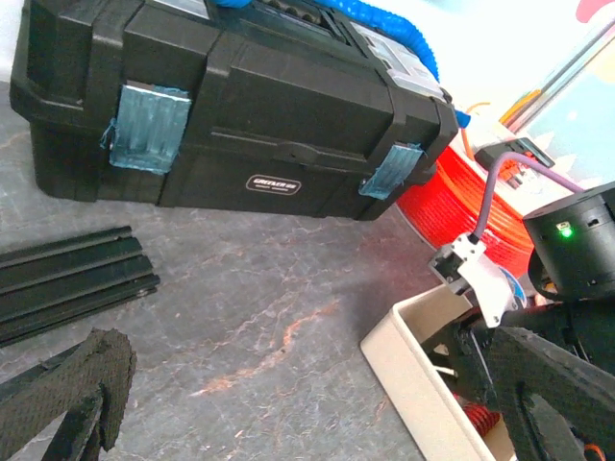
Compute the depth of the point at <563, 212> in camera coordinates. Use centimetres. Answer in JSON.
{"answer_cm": 22.6}
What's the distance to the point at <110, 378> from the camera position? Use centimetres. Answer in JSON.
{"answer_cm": 8.6}
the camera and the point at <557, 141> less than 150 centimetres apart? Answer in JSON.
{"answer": true}
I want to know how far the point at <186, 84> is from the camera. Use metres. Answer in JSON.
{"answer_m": 0.267}
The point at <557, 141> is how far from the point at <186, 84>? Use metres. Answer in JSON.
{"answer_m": 0.714}
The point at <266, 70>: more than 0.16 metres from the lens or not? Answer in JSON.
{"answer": true}
